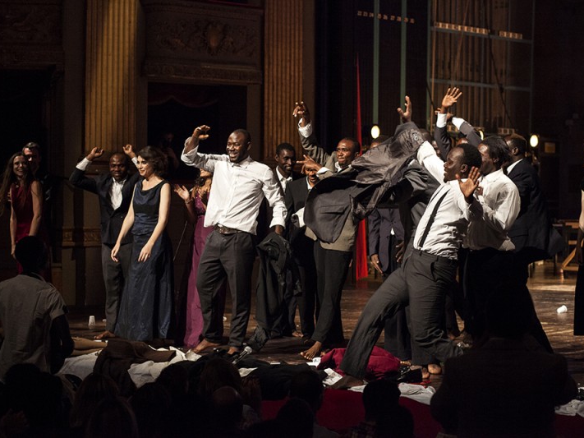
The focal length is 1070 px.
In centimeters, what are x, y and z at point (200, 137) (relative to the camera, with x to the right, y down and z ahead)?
(-71, -63, 834)

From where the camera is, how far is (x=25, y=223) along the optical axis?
9.44m

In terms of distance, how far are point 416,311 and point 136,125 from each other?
614cm

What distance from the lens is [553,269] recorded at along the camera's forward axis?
16.2 m

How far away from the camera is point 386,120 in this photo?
48.4 feet

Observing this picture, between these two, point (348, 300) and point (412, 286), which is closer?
point (412, 286)

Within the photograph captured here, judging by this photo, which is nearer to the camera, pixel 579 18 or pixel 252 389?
pixel 252 389

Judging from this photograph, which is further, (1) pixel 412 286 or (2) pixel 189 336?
(2) pixel 189 336

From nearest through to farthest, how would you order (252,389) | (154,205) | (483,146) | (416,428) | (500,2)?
(252,389)
(416,428)
(483,146)
(154,205)
(500,2)

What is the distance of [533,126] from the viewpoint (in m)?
18.3

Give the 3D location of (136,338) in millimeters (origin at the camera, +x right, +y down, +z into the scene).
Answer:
(-1222, 944, 8477)

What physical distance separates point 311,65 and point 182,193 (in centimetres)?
485

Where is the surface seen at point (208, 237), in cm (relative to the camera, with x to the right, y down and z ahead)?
(-65, 14, 832)

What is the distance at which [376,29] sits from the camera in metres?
14.5

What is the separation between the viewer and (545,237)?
7467 mm

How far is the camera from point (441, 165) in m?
6.95

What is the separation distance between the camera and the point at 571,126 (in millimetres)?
18269

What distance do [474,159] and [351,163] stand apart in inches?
44.3

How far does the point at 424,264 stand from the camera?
646cm

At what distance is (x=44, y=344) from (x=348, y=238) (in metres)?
3.11

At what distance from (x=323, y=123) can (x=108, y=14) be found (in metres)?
3.28

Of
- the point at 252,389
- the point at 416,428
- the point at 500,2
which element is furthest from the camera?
the point at 500,2

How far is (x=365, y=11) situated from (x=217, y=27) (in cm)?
281
